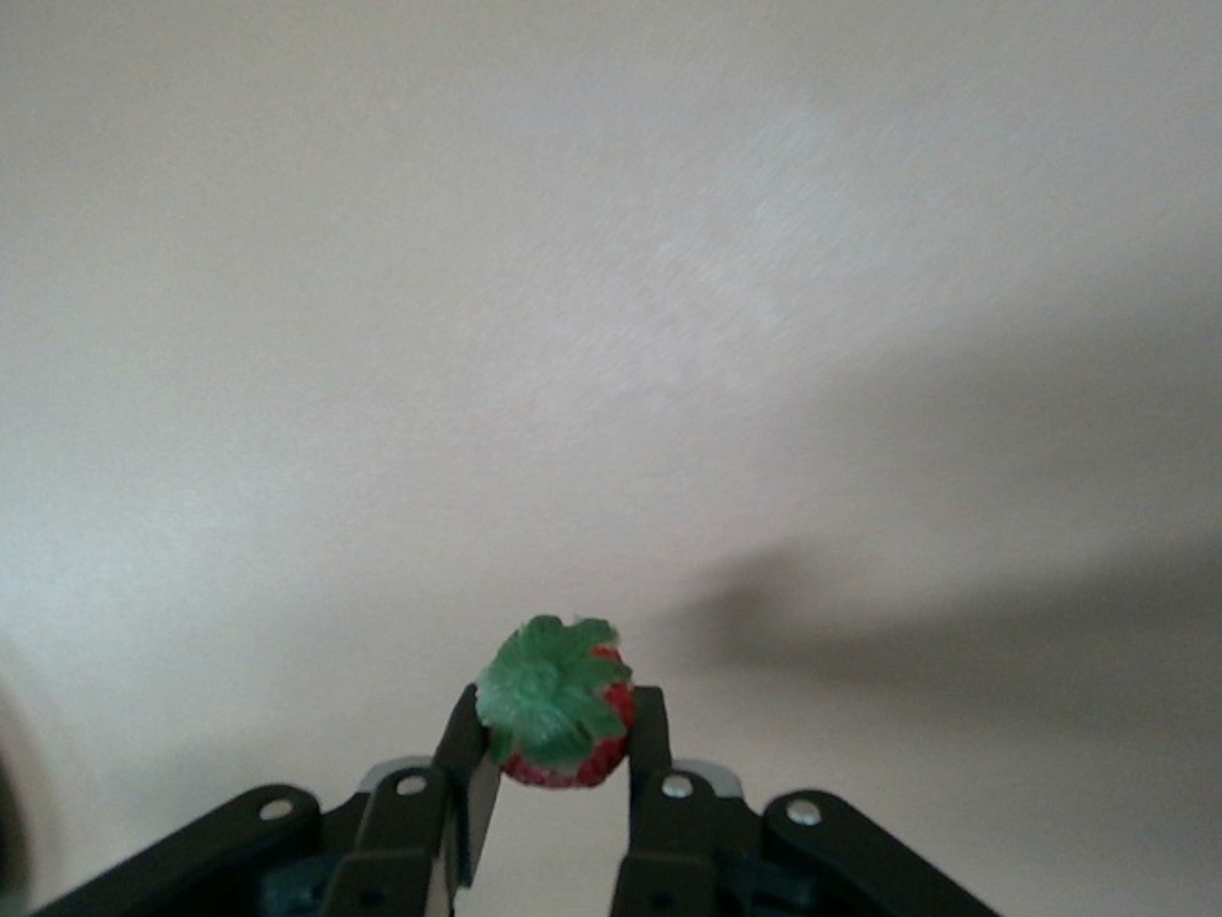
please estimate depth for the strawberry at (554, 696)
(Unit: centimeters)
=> around 13.7 cm
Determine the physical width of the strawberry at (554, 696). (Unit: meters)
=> around 0.030 m
